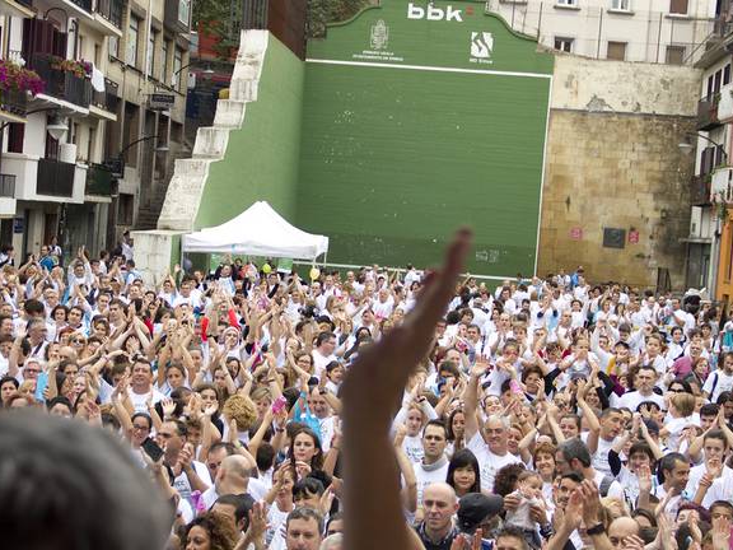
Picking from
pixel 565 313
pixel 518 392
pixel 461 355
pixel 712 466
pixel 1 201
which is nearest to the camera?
pixel 712 466

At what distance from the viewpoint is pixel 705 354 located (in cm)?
1687

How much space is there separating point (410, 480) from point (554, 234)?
37368 mm

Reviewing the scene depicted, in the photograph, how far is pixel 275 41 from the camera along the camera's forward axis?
124 feet

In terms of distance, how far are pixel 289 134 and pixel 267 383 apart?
31.1m

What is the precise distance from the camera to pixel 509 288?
25604 millimetres

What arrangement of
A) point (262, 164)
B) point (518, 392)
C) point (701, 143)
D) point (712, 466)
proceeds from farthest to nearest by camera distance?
point (701, 143) → point (262, 164) → point (518, 392) → point (712, 466)

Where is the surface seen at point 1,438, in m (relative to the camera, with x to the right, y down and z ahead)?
(-0.30, 0.13, 1.13)

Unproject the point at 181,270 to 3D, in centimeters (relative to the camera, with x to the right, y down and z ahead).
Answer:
(-374, -9, 2778)

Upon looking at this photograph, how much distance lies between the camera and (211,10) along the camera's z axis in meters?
57.3

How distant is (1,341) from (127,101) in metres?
33.4

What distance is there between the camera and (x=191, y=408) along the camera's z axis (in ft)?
32.3

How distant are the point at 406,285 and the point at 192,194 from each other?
7033 millimetres

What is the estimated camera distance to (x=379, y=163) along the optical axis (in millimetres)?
44412

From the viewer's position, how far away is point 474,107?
44065 millimetres

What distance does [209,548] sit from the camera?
6571 mm

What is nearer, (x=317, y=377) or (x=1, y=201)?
(x=317, y=377)

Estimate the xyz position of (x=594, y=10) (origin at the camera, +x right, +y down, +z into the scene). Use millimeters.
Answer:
(9173, -10605, 55337)

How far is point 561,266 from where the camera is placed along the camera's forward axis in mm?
45186

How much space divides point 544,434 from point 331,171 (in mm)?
34792

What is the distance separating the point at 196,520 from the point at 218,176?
2700 cm

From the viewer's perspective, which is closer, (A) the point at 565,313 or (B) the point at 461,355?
(B) the point at 461,355

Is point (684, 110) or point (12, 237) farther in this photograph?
point (684, 110)
